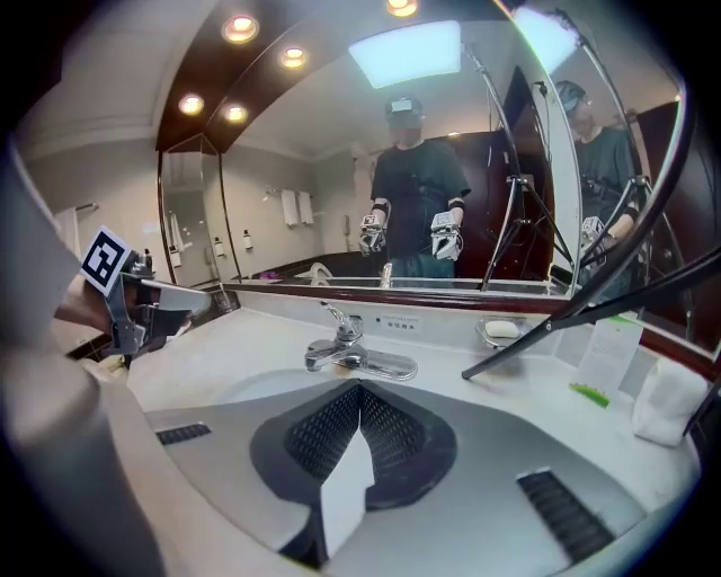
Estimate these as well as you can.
Operator: Which has the lower depth value, point [246, 170] or point [335, 230]?
Robot: point [246, 170]
Operator: Please report the distance between the lens and point [236, 194]. Give it in cm.
Robot: 111.6
Operator: Which lies at the greater depth: point [331, 234] or point [397, 243]?
Robot: point [331, 234]
Operator: Camera distance of point [505, 365] in cm?
Robot: 26.1
Operator: From where this photo was taken, how far away is point [224, 339] in cm?
Robot: 48.9
